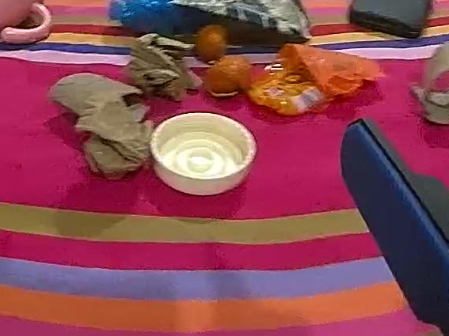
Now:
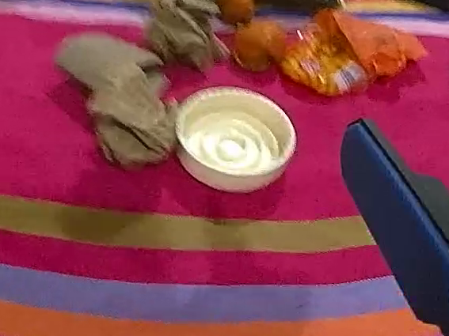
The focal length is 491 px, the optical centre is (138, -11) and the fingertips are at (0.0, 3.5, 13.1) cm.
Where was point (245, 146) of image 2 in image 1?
[211, 159]
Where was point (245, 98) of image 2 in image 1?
[214, 120]
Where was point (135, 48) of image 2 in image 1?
[118, 83]
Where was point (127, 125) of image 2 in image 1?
[107, 140]
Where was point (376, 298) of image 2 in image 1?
[324, 282]
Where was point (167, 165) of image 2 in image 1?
[144, 175]
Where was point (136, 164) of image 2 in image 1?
[116, 173]
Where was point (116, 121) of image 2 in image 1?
[98, 137]
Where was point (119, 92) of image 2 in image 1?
[100, 113]
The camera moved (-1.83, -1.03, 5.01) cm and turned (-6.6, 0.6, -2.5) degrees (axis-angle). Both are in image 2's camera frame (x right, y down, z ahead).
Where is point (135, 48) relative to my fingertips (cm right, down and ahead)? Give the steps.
In image 1: (118, 83)
Lens distortion: small
Corrected for the turn = (118, 83) rotated by (6.6, -0.6, 2.5) degrees = (110, 24)
Shift in x = 110 − 135 = -25 px
Pixels from centre = 110 − 138 = -28 px
Depth = (focal length × move right − pixels from centre × move ahead) ÷ shift = (491 × (-1.83) − (-28) × 5.01) ÷ (-25) = (-898.53 − (-140.28)) ÷ (-25) = -758.25 ÷ (-25) = 30.3 cm
Right of the camera = (x − centre x) × depth ÷ focal length = (135 − 138) × 30.3 ÷ 491 = -0.2 cm
Down from the camera = (y − centre y) × depth ÷ focal length = (48 − (-11)) × 30.3 ÷ 491 = 3.6 cm
Offset = (right, down, depth) − fingertips = (-0.2, 3.6, 30.3) − (0.0, 3.5, 13.1) = (-0.2, 0.1, 17.2) cm
Would closing now pinch that exact spot? no
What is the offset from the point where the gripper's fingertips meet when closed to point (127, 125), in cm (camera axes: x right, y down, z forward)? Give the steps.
In image 1: (107, 140)
Lens distortion: small
Corrected for the turn = (107, 140) rotated by (6.6, -0.6, 2.5) degrees = (98, 79)
Shift in y = 79 − 125 = -46 px
Pixels from centre = 79 − (-11) = 90 px
Depth = (focal length × move down − pixels from centre × move ahead) ÷ shift = (491 × (-1.03) − 90 × 5.01) ÷ (-46) = (-505.73 − 450.9) ÷ (-46) = -956.63 ÷ (-46) = 20.8 cm
Right of the camera ≈ -0.4 cm
Down from the camera ≈ 5.9 cm
Offset = (right, down, depth) − fingertips = (-0.4, 5.9, 20.8) − (0.0, 3.5, 13.1) = (-0.4, 2.4, 7.7) cm
Would closing now pinch that exact spot? no
